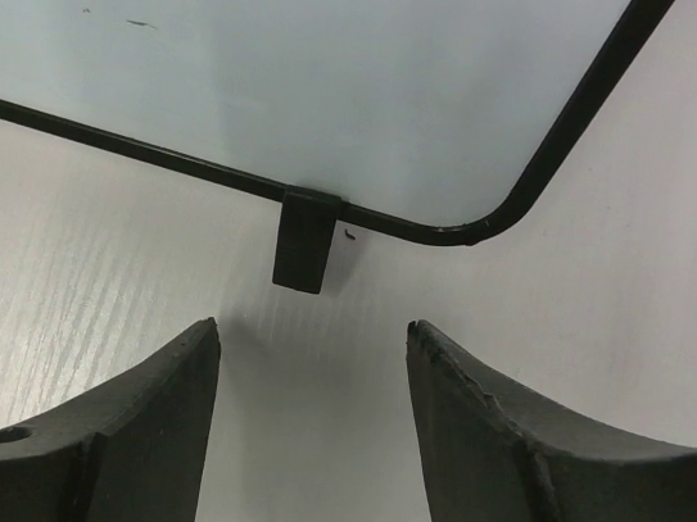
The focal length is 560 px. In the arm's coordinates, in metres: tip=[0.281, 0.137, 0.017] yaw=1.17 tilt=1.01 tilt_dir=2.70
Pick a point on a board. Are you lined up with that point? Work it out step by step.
Board: pixel (306, 244)
Where the gripper would land if lowered straight down: (308, 331)
Error right in the picture ≈ -0.001 m
Error up in the picture ≈ 0.021 m
Picture right, in the arm's axes = (cos(yaw), sin(yaw)) = (cos(1.17), sin(1.17)) = (0.390, 0.921)
Picture up, in the arm's axes = (-sin(yaw), cos(yaw)) = (-0.921, 0.390)
Move = error right · picture right + error up · picture up = -0.001 · (0.390, 0.921) + 0.021 · (-0.921, 0.390) = (-0.020, 0.007) m
Target = tip + move = (0.281, 0.137) + (-0.020, 0.007) = (0.261, 0.144) m
Distance to move = √((-0.020)² + 0.007²) = 0.021 m
Lined up (within 0.02 m)? 0.021 ≥ 0.02, so no
